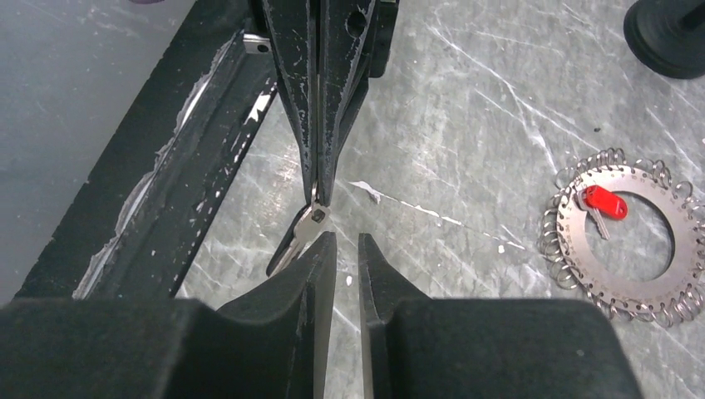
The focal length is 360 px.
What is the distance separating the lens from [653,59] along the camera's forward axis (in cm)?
38.5

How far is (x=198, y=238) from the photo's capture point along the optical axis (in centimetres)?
31.9

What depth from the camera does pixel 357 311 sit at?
311 millimetres

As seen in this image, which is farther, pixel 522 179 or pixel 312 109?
pixel 522 179

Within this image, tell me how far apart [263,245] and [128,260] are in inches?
4.58

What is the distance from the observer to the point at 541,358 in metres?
0.030

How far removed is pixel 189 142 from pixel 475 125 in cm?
27.9

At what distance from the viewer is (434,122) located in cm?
36.2

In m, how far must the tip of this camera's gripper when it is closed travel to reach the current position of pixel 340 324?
0.182

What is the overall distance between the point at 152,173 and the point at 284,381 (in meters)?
0.324

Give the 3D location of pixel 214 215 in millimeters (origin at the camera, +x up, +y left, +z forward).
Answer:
(-16, 131, 326)

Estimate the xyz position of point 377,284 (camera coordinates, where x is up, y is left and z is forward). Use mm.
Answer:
(-22, -5, 90)

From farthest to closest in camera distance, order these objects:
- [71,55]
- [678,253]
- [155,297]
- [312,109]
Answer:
[71,55]
[678,253]
[155,297]
[312,109]

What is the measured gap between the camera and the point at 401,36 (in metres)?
0.387

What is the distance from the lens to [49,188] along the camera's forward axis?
320 mm

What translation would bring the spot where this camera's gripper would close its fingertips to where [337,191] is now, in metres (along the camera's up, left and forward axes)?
(0.024, 0.015, 0.189)

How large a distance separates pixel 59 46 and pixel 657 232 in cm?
61.7

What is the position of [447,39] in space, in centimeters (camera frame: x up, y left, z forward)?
(17.1, -9.6, 38.9)

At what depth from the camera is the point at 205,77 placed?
356 mm

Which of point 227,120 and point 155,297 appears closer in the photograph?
point 155,297

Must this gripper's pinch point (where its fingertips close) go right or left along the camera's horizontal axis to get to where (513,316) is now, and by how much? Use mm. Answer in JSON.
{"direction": "right", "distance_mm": 20}

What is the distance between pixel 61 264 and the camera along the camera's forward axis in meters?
0.303

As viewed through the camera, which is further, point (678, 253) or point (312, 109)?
point (678, 253)

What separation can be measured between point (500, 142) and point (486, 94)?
2.16 inches

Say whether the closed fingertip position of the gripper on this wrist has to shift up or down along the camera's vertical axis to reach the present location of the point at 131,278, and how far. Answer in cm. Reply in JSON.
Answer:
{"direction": "down", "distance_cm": 5.0}

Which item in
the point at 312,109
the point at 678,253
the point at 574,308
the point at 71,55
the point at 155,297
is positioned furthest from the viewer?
the point at 71,55
